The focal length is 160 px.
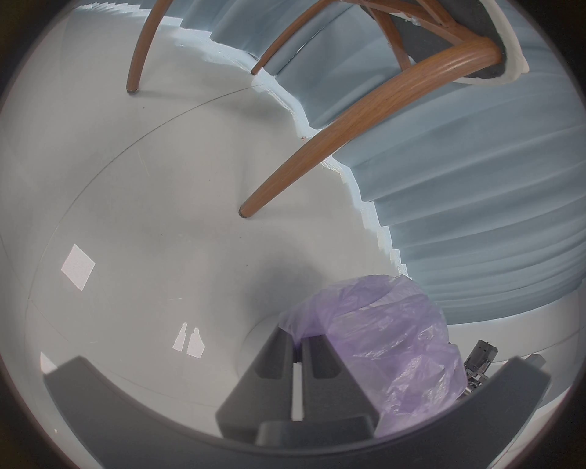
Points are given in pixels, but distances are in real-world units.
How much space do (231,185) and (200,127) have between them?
5.92 inches

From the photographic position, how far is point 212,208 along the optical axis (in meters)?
0.257

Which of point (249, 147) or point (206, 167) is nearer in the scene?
point (206, 167)

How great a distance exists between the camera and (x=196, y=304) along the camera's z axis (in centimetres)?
20.7

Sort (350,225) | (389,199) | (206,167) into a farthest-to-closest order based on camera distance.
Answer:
(389,199), (350,225), (206,167)

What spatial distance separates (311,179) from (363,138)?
0.762ft

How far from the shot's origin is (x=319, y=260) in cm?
41.3

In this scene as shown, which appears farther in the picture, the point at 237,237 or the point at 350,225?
the point at 350,225

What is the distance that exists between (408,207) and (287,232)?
0.570 meters

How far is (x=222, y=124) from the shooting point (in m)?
0.296

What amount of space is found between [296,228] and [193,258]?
23.4 cm

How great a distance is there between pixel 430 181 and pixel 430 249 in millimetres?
461

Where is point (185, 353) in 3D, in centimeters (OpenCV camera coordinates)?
(-16.2, 17.7, 17.4)

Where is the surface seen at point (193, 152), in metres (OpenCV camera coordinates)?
(-0.187, -0.156, 0.247)

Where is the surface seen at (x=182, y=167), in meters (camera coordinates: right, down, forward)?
(-0.193, -0.120, 0.231)

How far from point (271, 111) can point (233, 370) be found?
658mm

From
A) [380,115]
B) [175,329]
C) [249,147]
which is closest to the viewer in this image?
[380,115]

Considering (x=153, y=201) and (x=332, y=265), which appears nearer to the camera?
(x=153, y=201)

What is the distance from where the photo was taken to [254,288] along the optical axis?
27.8cm

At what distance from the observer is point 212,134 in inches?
10.93

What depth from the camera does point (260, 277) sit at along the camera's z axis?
290 millimetres

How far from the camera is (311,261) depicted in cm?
39.2

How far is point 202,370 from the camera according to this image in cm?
18.0
